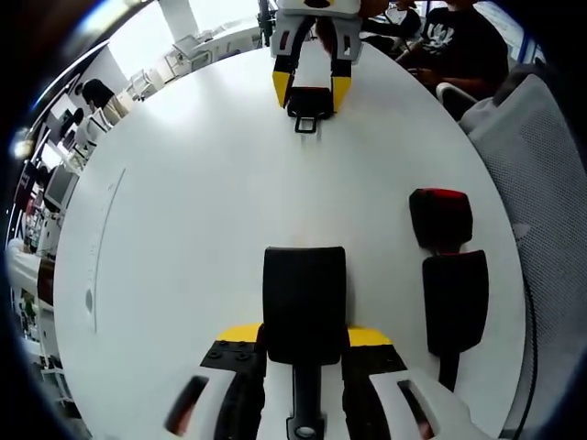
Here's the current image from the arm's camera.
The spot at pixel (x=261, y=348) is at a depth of 7.9 cm.
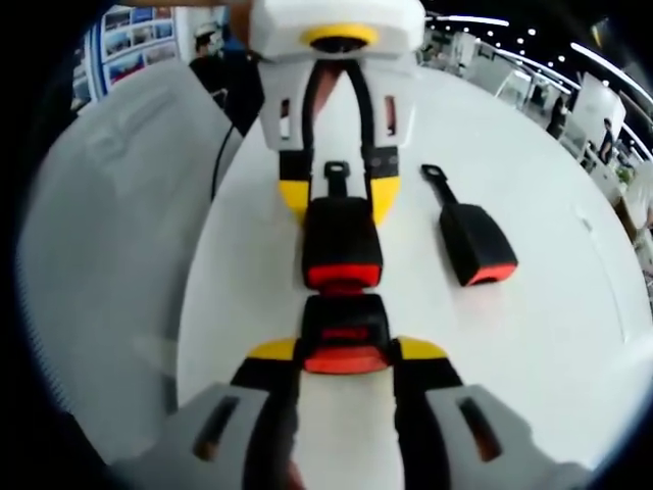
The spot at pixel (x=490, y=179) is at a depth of 23.4 cm.
